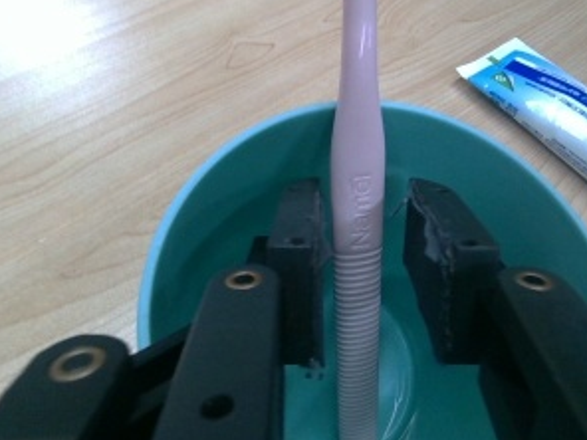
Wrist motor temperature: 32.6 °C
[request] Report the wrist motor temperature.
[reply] The wrist motor temperature is 32.6 °C.
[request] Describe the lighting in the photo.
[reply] Soft light, with bright glare at the upper left.
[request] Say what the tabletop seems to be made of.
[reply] It seems to be made of wood or a wood-look laminate.
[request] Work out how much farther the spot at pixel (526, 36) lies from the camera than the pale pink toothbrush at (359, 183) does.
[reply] 171 mm
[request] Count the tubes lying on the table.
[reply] There is one tube on the table.
